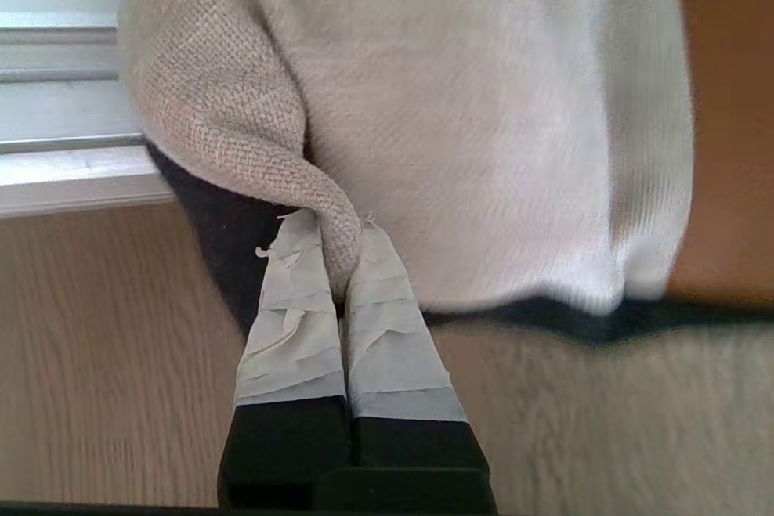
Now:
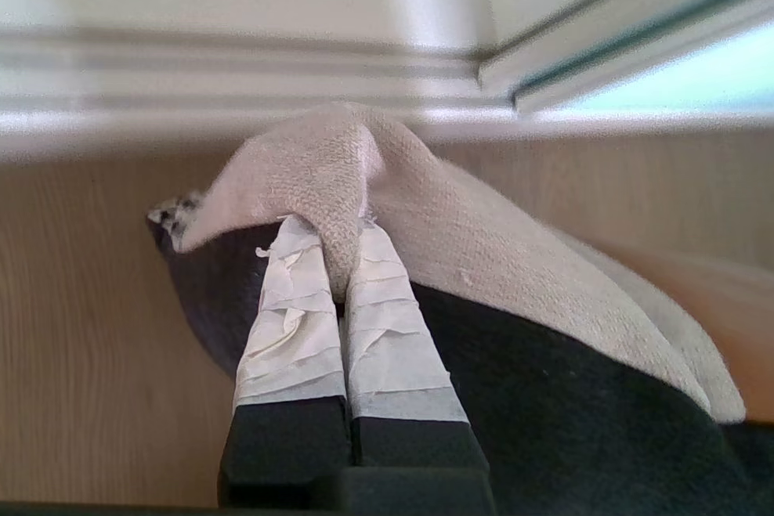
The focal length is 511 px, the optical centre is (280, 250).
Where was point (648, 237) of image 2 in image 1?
out of view
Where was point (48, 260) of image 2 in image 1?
[131, 354]
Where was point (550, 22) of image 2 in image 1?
out of view
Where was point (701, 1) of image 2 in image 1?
out of view
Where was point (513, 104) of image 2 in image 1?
out of view
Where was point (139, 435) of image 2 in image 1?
out of view
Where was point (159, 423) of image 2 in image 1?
out of view
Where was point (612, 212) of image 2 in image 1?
out of view
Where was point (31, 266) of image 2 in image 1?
[108, 364]
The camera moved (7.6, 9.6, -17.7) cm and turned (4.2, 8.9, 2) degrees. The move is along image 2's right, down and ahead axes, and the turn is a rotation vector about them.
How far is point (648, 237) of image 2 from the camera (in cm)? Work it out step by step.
Match in image 1: out of view, so can't triangulate
Estimated depth ≈ 96.9 cm
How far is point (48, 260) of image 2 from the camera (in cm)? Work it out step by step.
Match in image 1: (131, 354)
Lens distortion: small
Corrected for the turn = (131, 354) rotated by (-4.2, -8.9, -2) degrees = (41, 408)
Disparity in y = 408 - 260 = 148 px
Pixels from centre = 408 - 250 = 158 px
Depth = (focal length × move down - pixels from centre × move ahead) / disparity = (511 × 9.6 - 158 × (-17.7)) / 148 = (4905.6 - (-2796.6)) / 148 = 7702.2 / 148 = 52.0 cm
